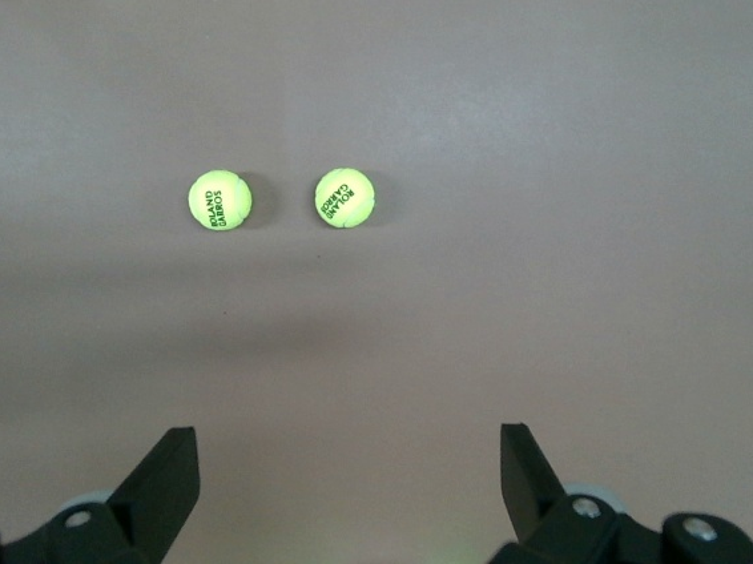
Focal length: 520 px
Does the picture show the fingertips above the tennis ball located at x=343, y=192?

no

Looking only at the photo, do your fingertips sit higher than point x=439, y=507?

yes

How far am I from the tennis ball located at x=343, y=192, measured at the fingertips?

approximately 0.420 m

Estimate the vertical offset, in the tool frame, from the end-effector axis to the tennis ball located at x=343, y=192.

up by 0.072 m

